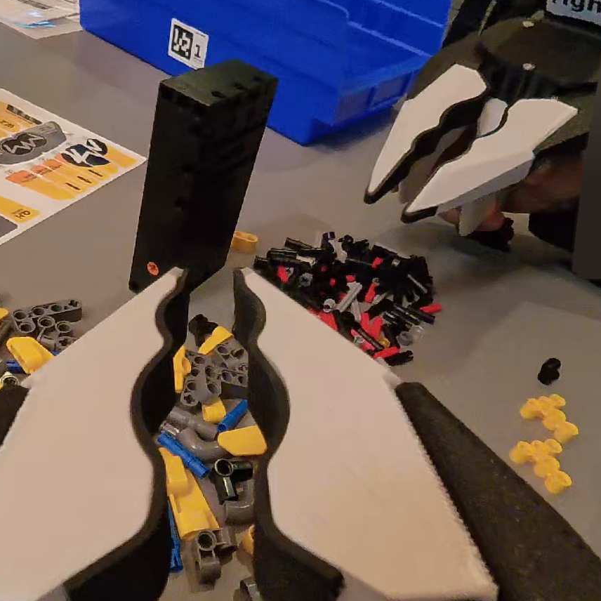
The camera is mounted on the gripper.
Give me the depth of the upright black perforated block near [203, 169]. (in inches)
approximately 9.1 inches

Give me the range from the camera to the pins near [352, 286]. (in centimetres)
approximately 32.8 centimetres

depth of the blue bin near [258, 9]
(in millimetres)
approximately 428 millimetres

